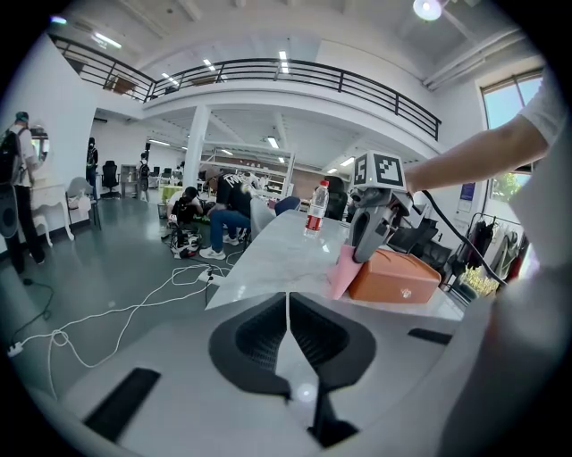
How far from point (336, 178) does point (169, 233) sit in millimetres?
2359

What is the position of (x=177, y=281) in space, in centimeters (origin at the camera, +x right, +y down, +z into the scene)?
(-94.5, 47.0, 95.1)

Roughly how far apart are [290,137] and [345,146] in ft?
5.678

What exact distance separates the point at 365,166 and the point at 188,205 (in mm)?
2169

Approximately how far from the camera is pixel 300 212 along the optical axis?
1.086m

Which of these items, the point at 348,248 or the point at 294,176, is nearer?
the point at 348,248

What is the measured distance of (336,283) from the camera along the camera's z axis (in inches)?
8.56

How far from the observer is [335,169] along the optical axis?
4356 millimetres

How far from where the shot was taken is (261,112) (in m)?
2.614

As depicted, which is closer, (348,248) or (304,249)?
(348,248)

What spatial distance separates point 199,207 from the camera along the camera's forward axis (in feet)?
5.864

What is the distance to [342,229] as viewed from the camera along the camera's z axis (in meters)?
0.830

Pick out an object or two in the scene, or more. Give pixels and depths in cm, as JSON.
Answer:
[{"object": "box", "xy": [393, 277], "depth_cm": 21.2}]

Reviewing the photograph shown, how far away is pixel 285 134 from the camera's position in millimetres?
3504

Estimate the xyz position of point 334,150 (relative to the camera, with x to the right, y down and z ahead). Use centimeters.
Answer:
(161.4, -256.3, 394.8)

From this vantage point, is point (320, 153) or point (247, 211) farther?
point (320, 153)

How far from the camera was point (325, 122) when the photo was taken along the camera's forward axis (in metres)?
2.532

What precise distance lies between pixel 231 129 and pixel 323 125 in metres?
3.024
